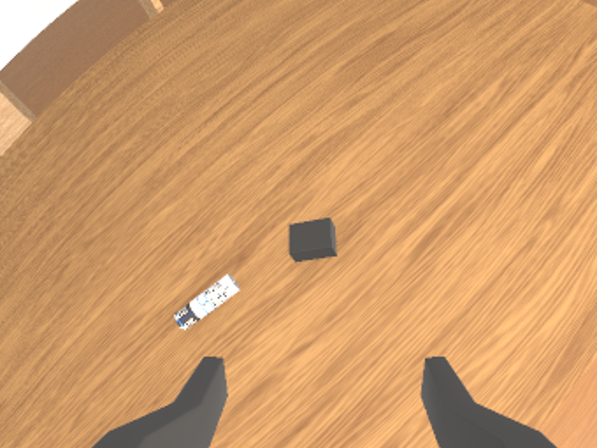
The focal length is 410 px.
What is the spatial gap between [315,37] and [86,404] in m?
0.538

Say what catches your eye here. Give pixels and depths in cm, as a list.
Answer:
- block (313,239): 35.0 cm
- battery (206,303): 35.6 cm

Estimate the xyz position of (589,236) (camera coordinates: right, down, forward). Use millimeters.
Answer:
(246, 8, 288)

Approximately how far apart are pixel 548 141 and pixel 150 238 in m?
0.432

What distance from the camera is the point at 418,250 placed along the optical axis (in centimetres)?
33.5

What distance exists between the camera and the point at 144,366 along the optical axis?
36.2 cm

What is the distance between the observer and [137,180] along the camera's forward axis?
0.500m

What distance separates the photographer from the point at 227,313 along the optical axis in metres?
0.363

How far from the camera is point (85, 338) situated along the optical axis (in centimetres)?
40.3

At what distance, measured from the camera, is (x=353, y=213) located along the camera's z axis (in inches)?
14.71

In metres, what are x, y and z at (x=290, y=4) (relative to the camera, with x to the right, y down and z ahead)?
(-0.017, -0.361, 0.612)

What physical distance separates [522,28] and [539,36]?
0.026 m

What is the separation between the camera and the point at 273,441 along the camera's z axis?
0.957ft

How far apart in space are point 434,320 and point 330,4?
1.648 feet

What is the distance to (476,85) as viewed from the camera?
407mm
